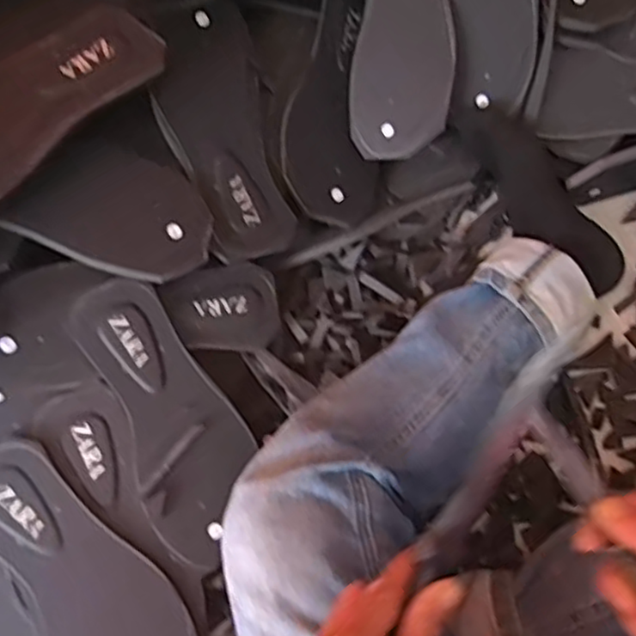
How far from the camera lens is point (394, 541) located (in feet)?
1.553

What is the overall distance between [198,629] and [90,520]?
0.409 feet

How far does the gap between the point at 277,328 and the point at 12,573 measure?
0.934 ft

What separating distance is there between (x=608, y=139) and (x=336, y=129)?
273mm

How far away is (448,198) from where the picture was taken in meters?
0.683

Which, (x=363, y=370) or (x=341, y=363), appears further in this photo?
(x=341, y=363)

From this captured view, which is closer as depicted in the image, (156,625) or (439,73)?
(156,625)

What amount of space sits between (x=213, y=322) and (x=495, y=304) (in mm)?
251

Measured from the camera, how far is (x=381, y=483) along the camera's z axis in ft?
1.548

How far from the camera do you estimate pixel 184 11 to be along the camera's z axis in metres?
0.621

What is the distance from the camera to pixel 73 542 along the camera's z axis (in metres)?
0.549

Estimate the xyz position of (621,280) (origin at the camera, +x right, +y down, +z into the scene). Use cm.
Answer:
(30.7, -3.8, 66.1)

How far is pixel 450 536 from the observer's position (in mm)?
377

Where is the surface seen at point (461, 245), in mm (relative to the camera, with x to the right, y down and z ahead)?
(147, -74, 679)

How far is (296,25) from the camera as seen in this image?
2.219 feet

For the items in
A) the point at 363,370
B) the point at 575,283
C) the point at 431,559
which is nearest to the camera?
the point at 431,559

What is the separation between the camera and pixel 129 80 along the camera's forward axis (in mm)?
555

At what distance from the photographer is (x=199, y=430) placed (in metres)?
0.576

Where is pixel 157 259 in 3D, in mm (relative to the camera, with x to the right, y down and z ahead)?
(-134, -49, 576)

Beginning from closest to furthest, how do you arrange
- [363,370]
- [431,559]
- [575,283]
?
[431,559], [363,370], [575,283]

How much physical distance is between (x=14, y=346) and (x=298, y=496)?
0.281m

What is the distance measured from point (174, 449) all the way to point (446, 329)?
0.815ft

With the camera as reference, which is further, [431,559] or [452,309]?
[452,309]
